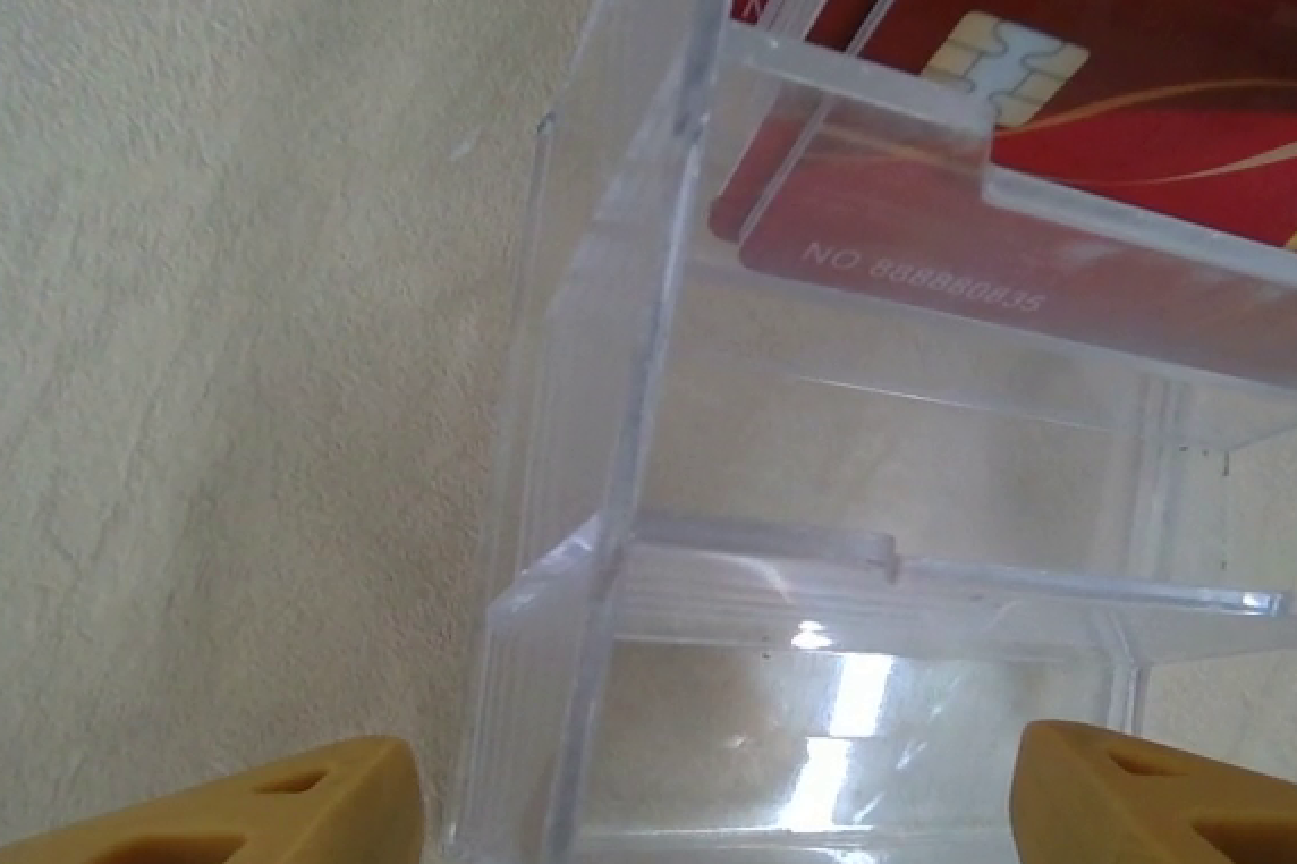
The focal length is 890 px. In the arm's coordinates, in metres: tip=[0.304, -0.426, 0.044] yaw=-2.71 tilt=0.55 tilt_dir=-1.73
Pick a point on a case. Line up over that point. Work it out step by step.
Case: at (692, 742)
Spot straight below the gripper: (646, 699)
Gap right in the image ~ 0.007 m
Gap up in the image ~ -0.006 m
Image right, in the arm's axes = (cos(yaw), sin(yaw)) = (cos(-2.71), sin(-2.71)) = (-0.908, -0.418)
Image up, in the arm's axes = (-sin(yaw), cos(yaw)) = (0.418, -0.908)
Move = gap right * image right + gap up * image up = 0.007 * (-0.908, -0.418) + (-0.006) * (0.418, -0.908) = (-0.009, 0.003) m
Goal = tip + move = (0.304, -0.426) + (-0.009, 0.003) = (0.295, -0.423) m
Distance to move = sqrt((-0.009)**2 + 0.003**2) = 0.009 m
Lined up before the move (within 0.02 m)? 0.009 < 0.02, so yes
